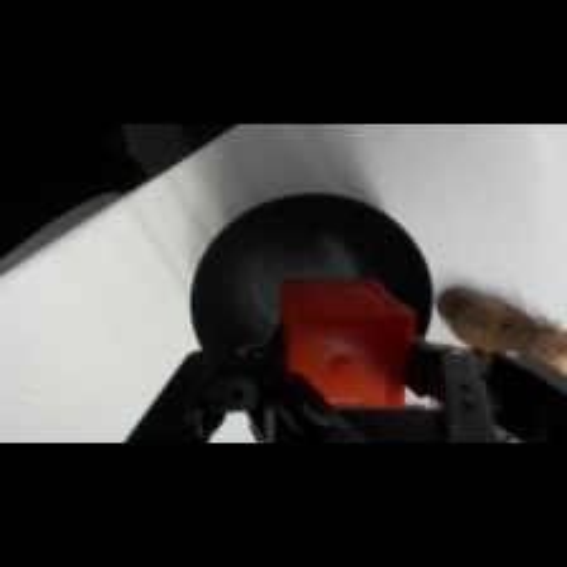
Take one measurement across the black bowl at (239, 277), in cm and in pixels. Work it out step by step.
Physical span ≈ 15.7 cm
Opposite edges: (197, 280), (424, 259)
Span in the image = √((424 - 197)² + (280 - 259)²) = 228 px
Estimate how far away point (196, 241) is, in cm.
26.9
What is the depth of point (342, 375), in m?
0.13
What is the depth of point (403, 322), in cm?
12.7
